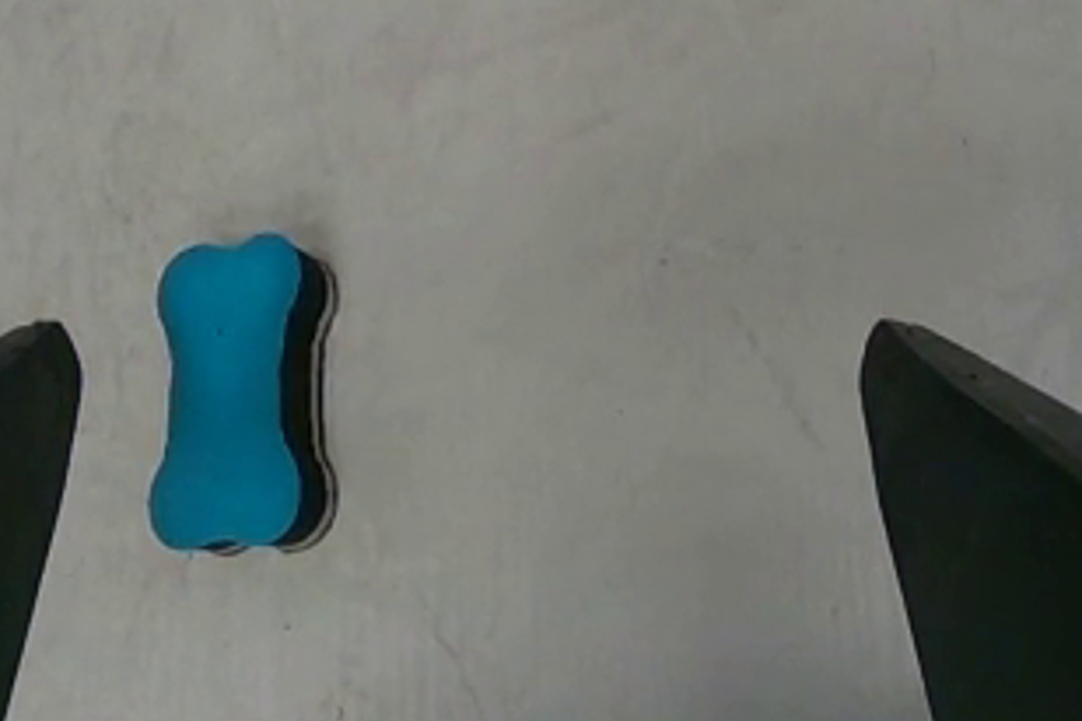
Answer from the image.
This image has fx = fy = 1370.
**Can you tell how far the small blue bone-shaped eraser seen at <243, 481> is from the camera (cm)?**
30.3 cm.

**From this photo, how wide is the small blue bone-shaped eraser seen at <243, 481> (cm)?**
3.5 cm.

**What size is the small blue bone-shaped eraser seen at <243, 481> along its longest edge (cm)?**
7.0 cm.

